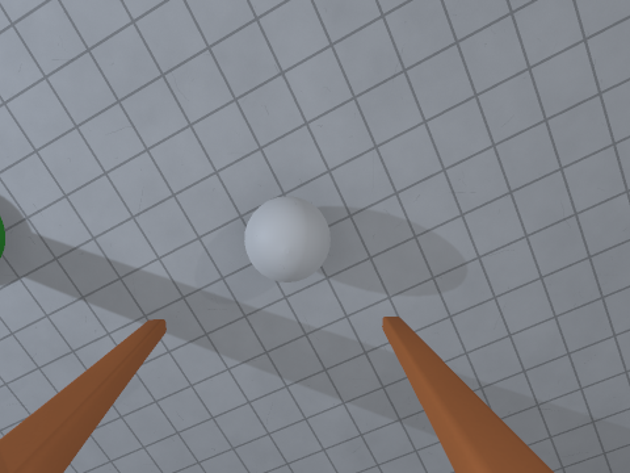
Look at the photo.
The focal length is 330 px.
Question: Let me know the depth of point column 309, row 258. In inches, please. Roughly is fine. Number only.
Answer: 9

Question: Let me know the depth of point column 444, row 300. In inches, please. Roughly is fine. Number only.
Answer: 12

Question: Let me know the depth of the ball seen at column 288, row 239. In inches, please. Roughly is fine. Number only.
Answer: 9

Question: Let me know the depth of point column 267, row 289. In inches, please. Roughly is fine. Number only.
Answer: 12

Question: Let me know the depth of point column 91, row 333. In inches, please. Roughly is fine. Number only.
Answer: 12

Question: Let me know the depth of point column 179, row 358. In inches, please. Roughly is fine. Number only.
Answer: 12

